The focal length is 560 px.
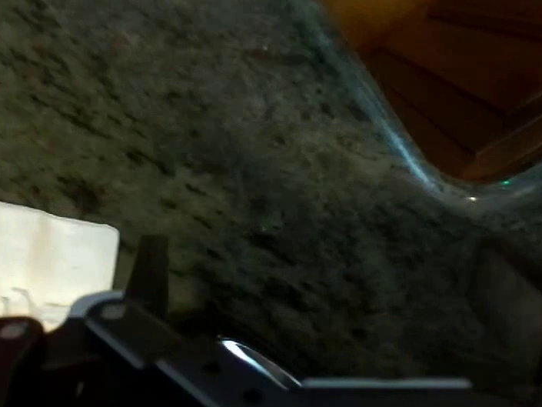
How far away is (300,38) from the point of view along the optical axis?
0.363 meters

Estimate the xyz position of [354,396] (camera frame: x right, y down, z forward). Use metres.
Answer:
(0.014, 0.032, 0.096)

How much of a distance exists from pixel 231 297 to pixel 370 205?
0.127 m

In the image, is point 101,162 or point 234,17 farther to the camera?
point 101,162

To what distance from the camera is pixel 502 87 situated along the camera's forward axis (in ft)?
1.982

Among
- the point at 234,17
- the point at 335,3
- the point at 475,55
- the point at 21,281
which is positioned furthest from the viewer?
the point at 335,3

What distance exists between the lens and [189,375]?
0.290 ft

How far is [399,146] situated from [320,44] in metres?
0.089

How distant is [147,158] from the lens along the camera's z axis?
0.391 m

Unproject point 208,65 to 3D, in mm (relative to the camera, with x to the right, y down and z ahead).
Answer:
(-41, -91, 367)

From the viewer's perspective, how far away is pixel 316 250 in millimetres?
421

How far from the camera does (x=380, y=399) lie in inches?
3.75

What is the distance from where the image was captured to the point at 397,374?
1.523 feet

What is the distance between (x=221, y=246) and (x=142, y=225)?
60mm

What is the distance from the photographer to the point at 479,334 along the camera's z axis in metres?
0.450

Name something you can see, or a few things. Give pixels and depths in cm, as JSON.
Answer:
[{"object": "white napkin", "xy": [11, 251], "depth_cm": 40.6}]

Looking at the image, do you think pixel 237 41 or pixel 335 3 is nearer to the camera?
pixel 237 41

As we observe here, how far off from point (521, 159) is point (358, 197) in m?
0.134
